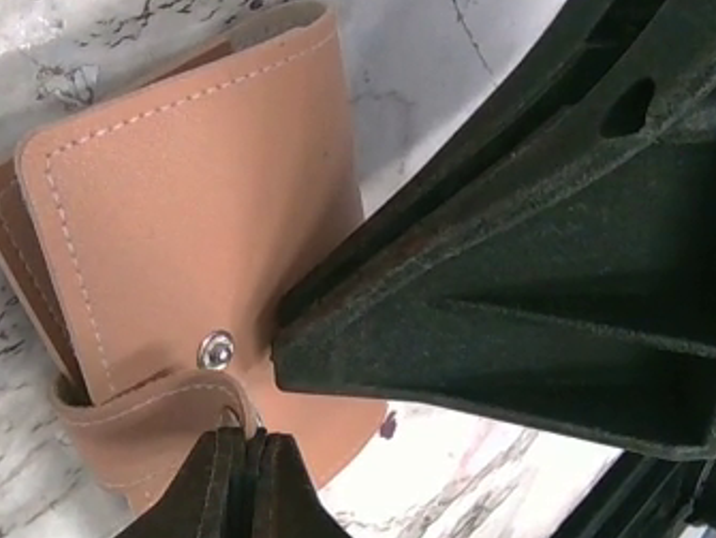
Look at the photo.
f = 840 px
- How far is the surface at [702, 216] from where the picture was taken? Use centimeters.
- Roughly 13.4cm
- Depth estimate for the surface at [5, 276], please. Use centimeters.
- Roughly 14.6cm
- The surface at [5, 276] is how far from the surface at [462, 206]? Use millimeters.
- Roughly 81mm
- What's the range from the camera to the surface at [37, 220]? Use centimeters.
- Roughly 12.7cm
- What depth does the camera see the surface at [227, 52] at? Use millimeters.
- Roughly 163mm
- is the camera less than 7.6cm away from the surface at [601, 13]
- Nope
